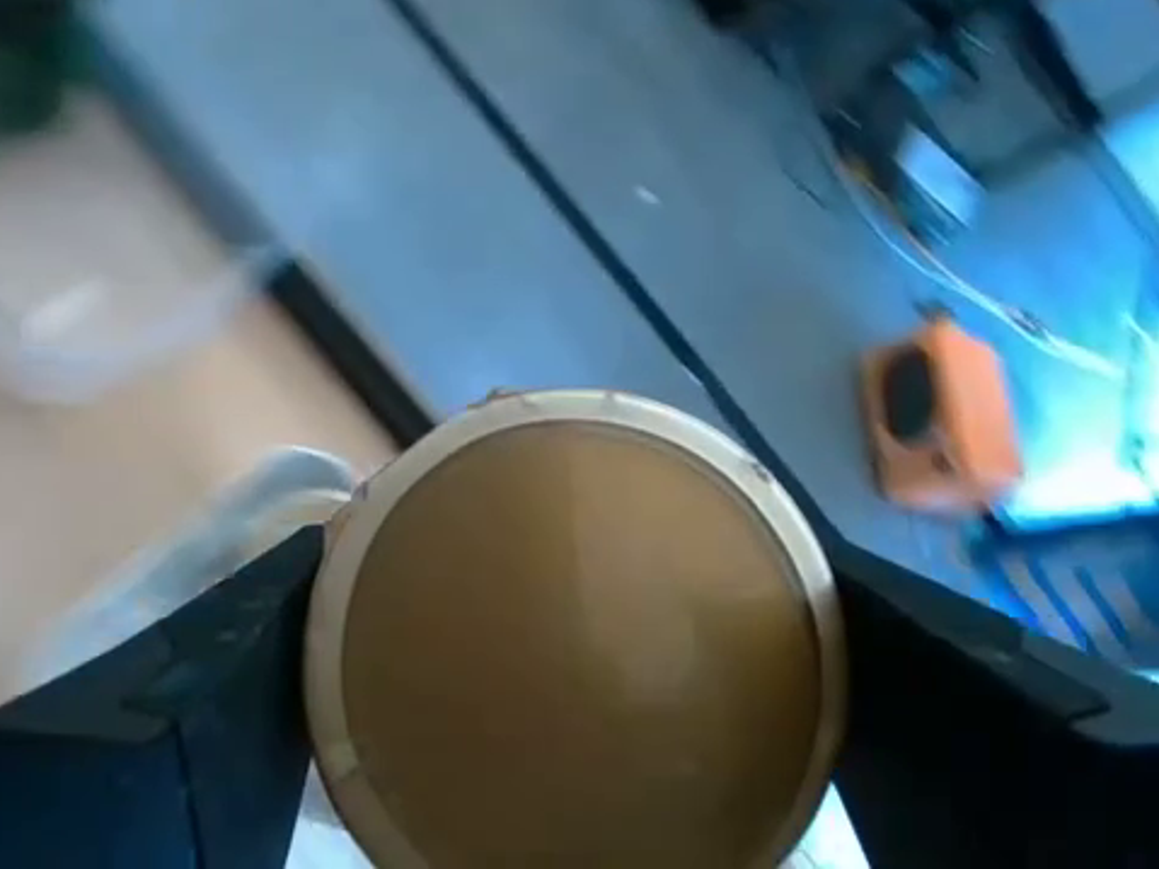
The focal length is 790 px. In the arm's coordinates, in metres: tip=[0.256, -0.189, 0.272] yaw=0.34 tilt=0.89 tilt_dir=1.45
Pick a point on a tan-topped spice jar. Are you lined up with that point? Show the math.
Tan-topped spice jar: at (574, 632)
Going straight down, the gripper lands at: (563, 567)
Error right in the image ≈ -0.011 m
Error up in the image ≈ -0.013 m
Image right, in the arm's axes = (cos(yaw), sin(yaw)) = (cos(0.34), sin(0.34)) = (0.943, 0.333)
Image up, in the arm's axes = (-sin(yaw), cos(yaw)) = (-0.333, 0.943)
Move = error right * image right + error up * image up = -0.011 * (0.943, 0.333) + (-0.013) * (-0.333, 0.943) = (-0.006, -0.016) m
Target = tip + move = (0.256, -0.189) + (-0.006, -0.016) = (0.250, -0.205) m
Distance to move = sqrt((-0.006)^2 + (-0.016)^2) = 0.017 m
Lined up (within 0.02 m)? 0.017 < 0.02, so yes
